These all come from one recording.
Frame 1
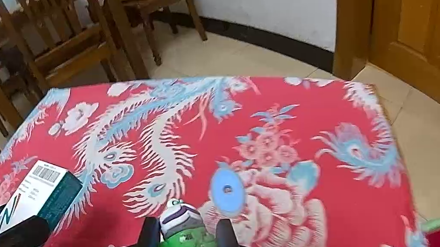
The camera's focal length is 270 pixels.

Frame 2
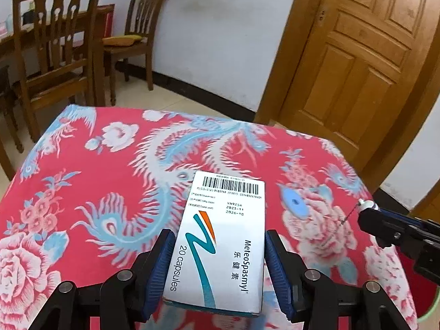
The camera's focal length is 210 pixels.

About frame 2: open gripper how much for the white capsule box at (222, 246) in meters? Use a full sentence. The span of the white capsule box at (222, 246) from edge to edge is 0.049 m.
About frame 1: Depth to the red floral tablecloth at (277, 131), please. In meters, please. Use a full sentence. From where the picture was taken, the red floral tablecloth at (277, 131) is about 0.272 m away.
